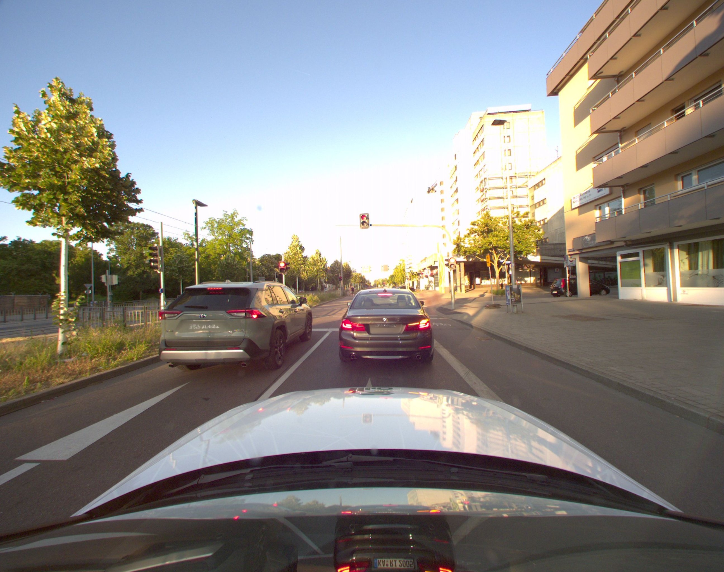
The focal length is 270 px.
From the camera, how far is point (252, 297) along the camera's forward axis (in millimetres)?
4598

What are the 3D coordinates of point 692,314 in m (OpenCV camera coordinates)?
(10.16, 0.92, 8.45)

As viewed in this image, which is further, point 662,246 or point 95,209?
point 662,246

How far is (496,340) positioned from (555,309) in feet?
22.6

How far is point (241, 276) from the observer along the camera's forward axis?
2395 inches

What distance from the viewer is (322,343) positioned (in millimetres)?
7413

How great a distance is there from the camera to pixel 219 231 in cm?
6244

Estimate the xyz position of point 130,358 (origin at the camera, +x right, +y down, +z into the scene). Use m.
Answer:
(-4.86, 1.49, 5.56)

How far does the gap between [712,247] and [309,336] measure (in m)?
15.9

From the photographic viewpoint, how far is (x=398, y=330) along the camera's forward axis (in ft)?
15.2

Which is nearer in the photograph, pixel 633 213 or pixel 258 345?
pixel 258 345

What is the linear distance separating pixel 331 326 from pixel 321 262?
24984 millimetres

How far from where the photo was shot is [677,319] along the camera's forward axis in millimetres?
7795

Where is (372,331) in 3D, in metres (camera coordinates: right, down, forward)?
(0.09, 0.80, 4.67)

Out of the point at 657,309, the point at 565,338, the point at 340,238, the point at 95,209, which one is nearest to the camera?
the point at 565,338

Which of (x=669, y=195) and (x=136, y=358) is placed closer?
(x=136, y=358)

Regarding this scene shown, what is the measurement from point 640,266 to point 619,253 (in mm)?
1445

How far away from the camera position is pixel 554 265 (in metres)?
39.1

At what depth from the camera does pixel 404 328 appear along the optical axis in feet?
15.1

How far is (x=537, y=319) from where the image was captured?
955cm

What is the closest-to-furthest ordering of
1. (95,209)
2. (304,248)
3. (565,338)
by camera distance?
1. (565,338)
2. (95,209)
3. (304,248)

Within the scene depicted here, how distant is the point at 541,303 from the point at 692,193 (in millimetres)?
7476

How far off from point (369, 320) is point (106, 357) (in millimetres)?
5508
